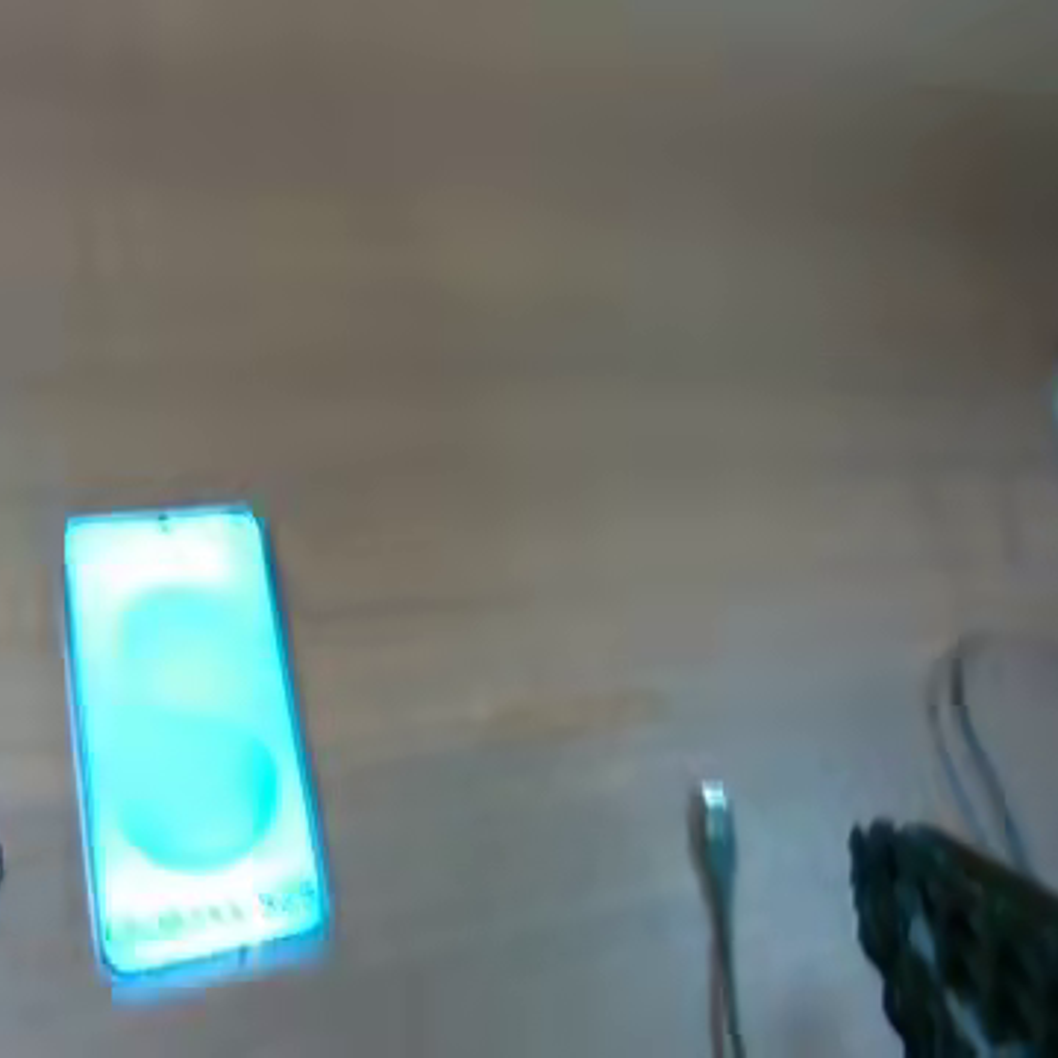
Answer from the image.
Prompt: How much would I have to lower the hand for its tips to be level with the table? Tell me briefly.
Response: The tips are 23.2 cm up.

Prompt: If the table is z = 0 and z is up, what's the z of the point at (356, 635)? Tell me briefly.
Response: It's 0.0 cm up.

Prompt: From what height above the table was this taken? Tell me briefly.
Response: It's 32.7 cm up.

